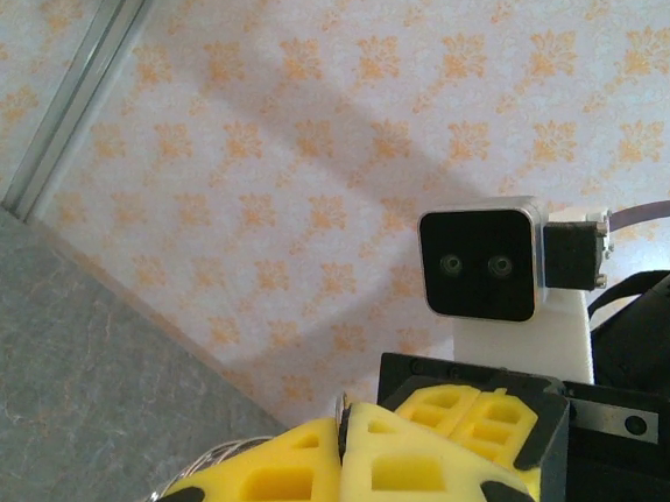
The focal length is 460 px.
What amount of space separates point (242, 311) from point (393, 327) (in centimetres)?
22.1

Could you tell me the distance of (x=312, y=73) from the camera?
54.9 cm

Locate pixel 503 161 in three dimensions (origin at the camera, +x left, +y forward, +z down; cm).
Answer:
(-20.2, 54.6, -10.7)

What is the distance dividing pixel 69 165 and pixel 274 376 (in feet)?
1.39

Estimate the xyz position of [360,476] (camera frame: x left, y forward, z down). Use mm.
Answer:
(-4, 64, 32)

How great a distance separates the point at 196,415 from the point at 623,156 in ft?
1.99

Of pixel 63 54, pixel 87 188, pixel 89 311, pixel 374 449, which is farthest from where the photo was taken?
pixel 87 188

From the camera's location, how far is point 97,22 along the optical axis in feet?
1.77

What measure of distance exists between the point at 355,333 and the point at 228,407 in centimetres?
20.5

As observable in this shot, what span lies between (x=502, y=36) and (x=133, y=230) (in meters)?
0.54

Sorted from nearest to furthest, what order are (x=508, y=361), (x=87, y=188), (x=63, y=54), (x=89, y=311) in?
(x=508, y=361) → (x=63, y=54) → (x=89, y=311) → (x=87, y=188)

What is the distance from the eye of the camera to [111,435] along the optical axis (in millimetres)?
493

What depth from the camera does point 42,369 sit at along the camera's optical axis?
1.623 ft

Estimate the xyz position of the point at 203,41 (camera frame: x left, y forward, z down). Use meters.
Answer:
(0.159, 0.555, -0.253)

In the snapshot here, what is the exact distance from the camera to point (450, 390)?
146 mm

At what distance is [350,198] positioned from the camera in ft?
1.95

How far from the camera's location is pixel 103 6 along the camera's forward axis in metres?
0.53

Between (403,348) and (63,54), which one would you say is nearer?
(63,54)

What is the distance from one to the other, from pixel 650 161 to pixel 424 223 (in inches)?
19.07

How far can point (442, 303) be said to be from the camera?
176mm

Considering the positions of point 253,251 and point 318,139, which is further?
point 253,251

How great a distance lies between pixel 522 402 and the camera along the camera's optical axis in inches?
5.28

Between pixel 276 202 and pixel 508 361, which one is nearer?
pixel 508 361
